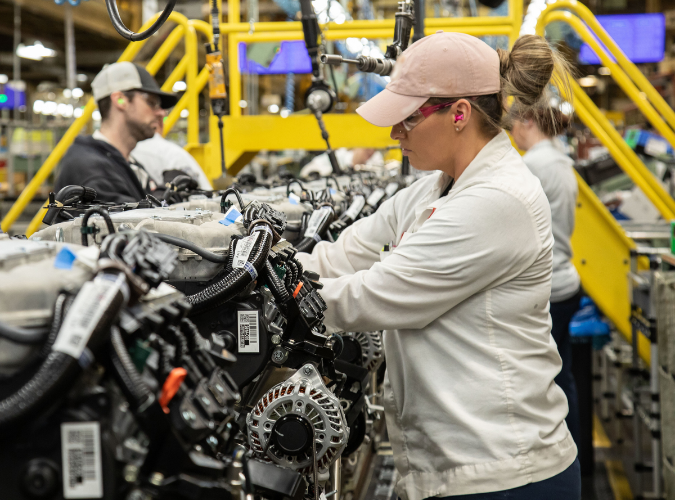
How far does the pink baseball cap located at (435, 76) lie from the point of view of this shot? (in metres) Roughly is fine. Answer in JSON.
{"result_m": 1.97}
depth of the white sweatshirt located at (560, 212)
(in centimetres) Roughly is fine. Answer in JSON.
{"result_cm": 340}
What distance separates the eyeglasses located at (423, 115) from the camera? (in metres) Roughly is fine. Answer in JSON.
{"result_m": 1.99}
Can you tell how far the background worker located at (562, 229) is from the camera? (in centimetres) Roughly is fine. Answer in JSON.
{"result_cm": 343}
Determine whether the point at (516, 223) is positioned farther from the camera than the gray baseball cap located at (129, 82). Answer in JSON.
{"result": false}
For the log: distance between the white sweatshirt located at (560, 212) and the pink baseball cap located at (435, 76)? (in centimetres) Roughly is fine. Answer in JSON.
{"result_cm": 155}
